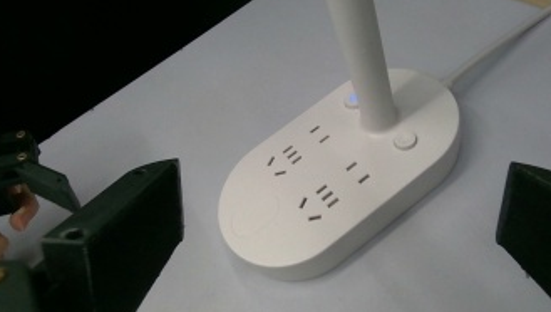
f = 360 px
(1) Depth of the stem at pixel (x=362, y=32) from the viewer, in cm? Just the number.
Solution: 17.7
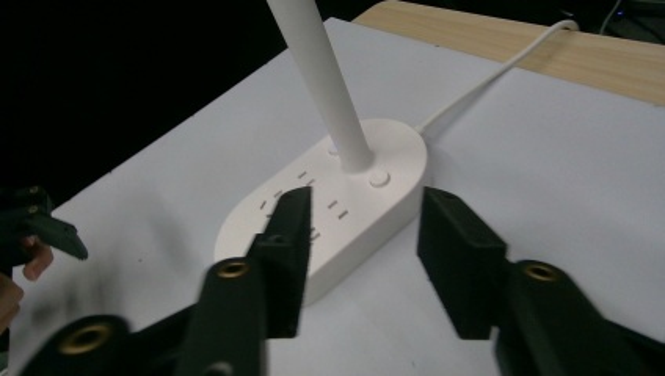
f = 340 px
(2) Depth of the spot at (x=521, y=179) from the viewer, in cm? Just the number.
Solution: 23.7
